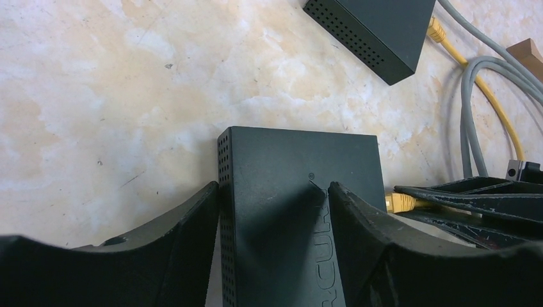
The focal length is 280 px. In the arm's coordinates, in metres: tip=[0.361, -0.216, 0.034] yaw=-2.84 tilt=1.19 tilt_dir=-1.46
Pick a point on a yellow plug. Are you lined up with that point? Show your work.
Yellow plug: at (402, 203)
Where the gripper would land, going straight down: (276, 189)
Offset right in the image ~ 0.097 m
Offset up in the image ~ -0.004 m
Image right, in the arm's axes = (cos(yaw), sin(yaw)) = (cos(-2.84), sin(-2.84)) = (-0.955, -0.297)
Image up, in the arm's axes = (-sin(yaw), cos(yaw)) = (0.297, -0.955)
Move = offset right * image right + offset up * image up = 0.097 * (-0.955, -0.297) + (-0.004) * (0.297, -0.955) = (-0.094, -0.025) m
Target = tip + move = (0.361, -0.216) + (-0.094, -0.025) = (0.267, -0.241) m
Length of the move = sqrt((-0.094)**2 + (-0.025)**2) = 0.097 m
Lined up (within 0.02 m)? 0.097 >= 0.02, so no
